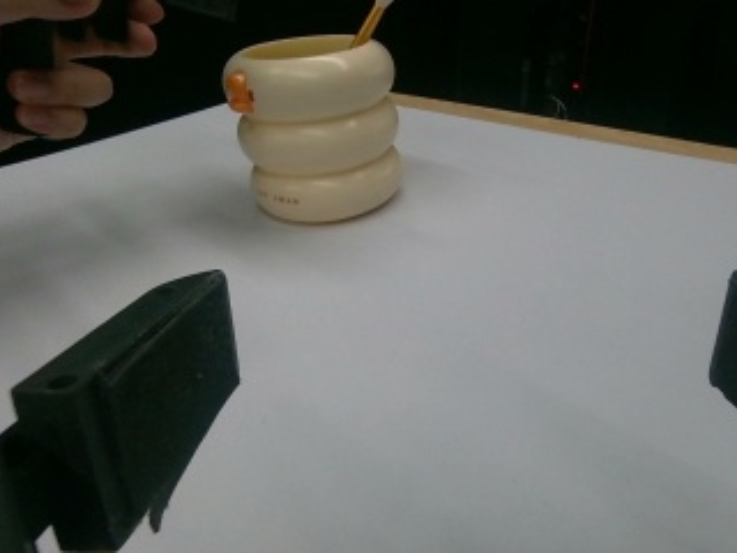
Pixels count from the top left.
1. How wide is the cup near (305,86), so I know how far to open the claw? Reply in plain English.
The cup near (305,86) is roughly 9.5 centimeters across.
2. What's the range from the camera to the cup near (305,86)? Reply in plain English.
The cup near (305,86) has a depth from the camera of 26.6 centimeters.
